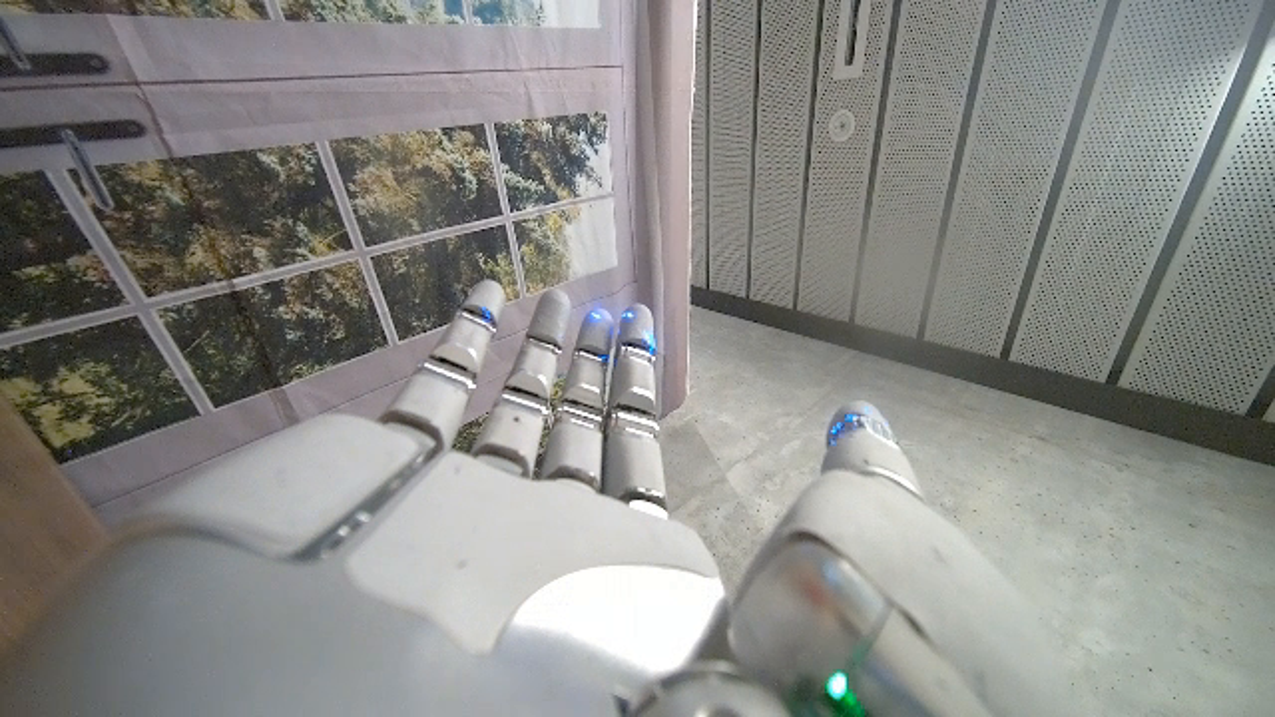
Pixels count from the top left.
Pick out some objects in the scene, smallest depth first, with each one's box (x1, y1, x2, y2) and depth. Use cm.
window print curtain: [0, 0, 667, 508]; 48.2 cm
gray perforated metal panel: [1012, 0, 1261, 380]; 77.2 cm
gray perforated metal panel: [924, 0, 1106, 357]; 88.3 cm
gray perforated metal panel: [855, 0, 984, 337]; 99.3 cm
gray perforated metal panel: [749, 0, 819, 307]; 121.3 cm
gray perforated metal panel: [797, 0, 891, 321]; 125.3 cm
gray perforated metal panel: [707, 0, 757, 297]; 136.1 cm

